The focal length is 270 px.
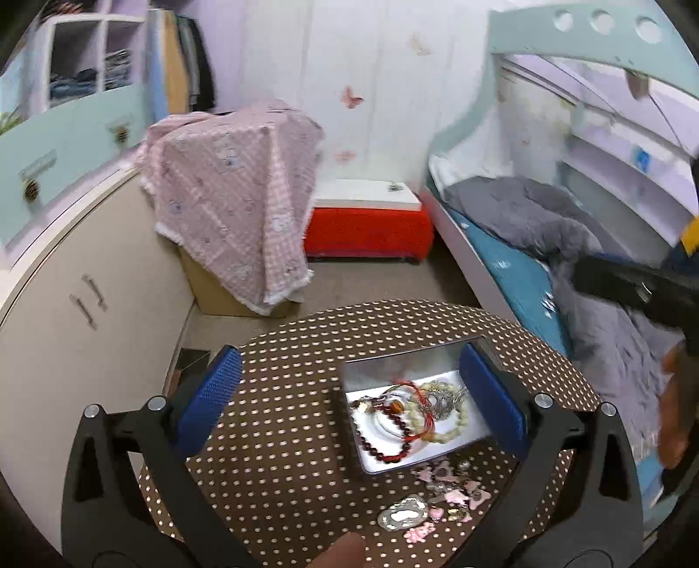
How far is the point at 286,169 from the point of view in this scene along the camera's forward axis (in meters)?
0.80

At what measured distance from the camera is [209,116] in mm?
873

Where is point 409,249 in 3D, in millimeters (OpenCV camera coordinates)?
(326, -117, 1483)

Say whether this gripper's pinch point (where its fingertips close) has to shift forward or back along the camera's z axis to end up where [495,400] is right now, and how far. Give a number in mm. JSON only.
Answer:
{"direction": "back", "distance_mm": 55}

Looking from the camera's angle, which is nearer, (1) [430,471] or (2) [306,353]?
(1) [430,471]

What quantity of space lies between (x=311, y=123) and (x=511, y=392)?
131.4 cm

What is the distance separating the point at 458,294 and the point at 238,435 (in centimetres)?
139.5

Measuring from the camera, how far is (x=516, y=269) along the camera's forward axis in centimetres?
91.3

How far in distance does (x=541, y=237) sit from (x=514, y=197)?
14.03 inches

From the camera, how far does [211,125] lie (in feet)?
2.44

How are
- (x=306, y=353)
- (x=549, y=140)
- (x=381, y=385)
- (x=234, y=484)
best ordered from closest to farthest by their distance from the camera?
(x=234, y=484) → (x=381, y=385) → (x=306, y=353) → (x=549, y=140)

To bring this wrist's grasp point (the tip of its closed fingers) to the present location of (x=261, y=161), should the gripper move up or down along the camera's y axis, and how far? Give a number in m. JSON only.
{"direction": "up", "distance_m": 0.362}

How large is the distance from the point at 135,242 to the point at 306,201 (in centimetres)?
78.3

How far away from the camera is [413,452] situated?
19.7 cm

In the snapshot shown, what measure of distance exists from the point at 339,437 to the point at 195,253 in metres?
0.91

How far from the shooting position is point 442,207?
4.365 feet

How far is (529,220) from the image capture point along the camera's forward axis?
1.01 meters

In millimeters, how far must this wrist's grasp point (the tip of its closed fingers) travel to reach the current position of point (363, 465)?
92

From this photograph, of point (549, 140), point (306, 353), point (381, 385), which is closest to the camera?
point (381, 385)

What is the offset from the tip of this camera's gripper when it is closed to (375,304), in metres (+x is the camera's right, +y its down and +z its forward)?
(0.032, 0.009, 0.216)

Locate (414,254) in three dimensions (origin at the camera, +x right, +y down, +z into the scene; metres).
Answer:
(0.364, -0.092, 1.508)

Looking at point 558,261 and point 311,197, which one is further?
point 311,197

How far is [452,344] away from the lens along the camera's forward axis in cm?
22.5

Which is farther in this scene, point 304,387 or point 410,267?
point 410,267

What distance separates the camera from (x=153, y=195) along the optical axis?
69.0cm

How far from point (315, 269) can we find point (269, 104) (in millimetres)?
913

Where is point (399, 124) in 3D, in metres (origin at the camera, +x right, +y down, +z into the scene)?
(0.273, -0.824, 1.353)
